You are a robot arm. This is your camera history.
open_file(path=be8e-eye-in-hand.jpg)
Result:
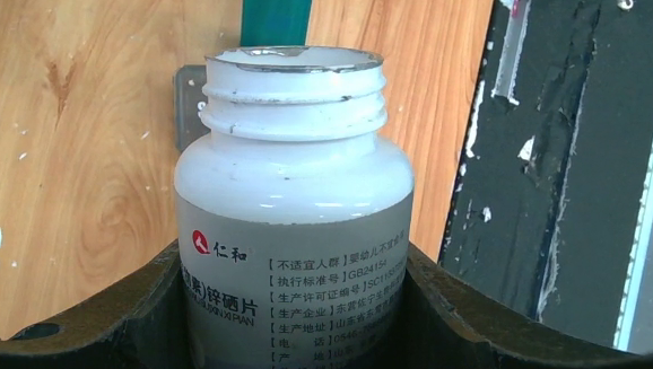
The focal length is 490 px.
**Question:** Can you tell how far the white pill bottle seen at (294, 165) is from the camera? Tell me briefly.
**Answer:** About 8.5 cm from the camera.

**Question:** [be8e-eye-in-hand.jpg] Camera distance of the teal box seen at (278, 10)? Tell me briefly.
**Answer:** 19.7 cm, roughly.

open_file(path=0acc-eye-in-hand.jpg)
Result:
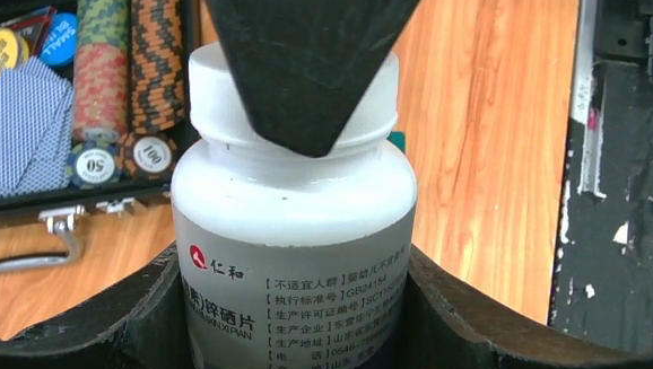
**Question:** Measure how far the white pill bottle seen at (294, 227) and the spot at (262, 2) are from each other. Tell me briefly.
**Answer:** roughly 3.5 cm

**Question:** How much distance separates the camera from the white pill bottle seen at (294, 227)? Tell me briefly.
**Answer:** The camera is 7.9 cm from the white pill bottle seen at (294, 227).

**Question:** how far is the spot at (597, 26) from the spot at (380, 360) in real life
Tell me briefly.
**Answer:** My estimate is 35.8 cm.

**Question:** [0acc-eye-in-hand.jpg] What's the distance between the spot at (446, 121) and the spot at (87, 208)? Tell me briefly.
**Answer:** Close to 26.1 cm.

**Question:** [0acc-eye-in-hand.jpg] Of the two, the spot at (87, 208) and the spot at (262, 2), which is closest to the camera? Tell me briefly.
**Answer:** The spot at (262, 2) is closer to the camera.

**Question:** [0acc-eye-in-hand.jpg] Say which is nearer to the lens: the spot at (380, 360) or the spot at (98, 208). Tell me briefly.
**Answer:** Going with the spot at (380, 360).

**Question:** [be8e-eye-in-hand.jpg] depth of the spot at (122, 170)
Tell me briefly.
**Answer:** About 22.3 cm from the camera.

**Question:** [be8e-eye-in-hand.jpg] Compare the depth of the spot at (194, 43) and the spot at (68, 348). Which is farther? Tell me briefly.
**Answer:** Looks like the spot at (194, 43).

